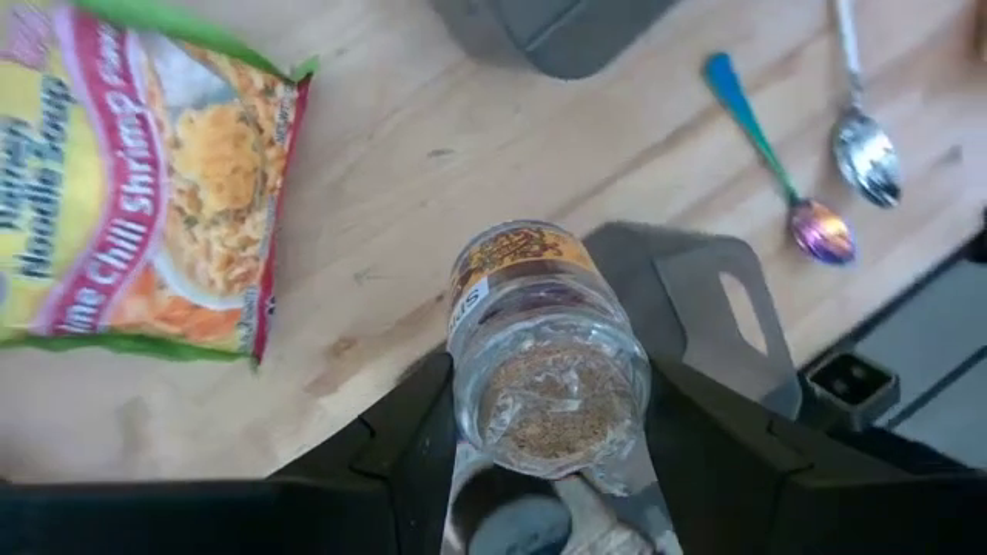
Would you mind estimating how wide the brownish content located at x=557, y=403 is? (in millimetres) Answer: Approximately 29 mm.
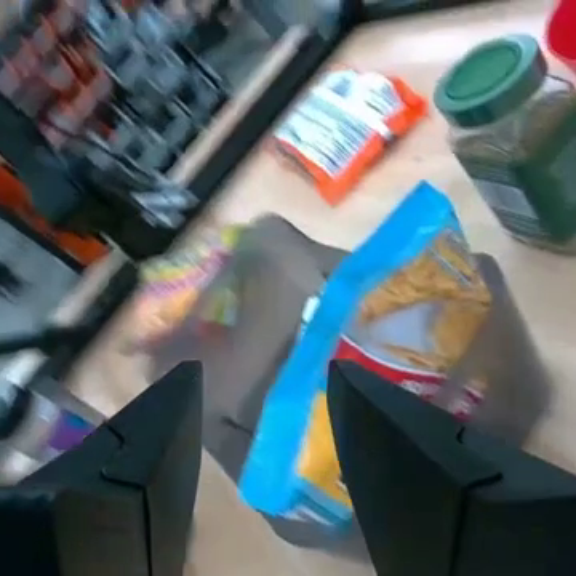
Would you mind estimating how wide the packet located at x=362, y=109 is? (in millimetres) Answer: Approximately 106 mm.
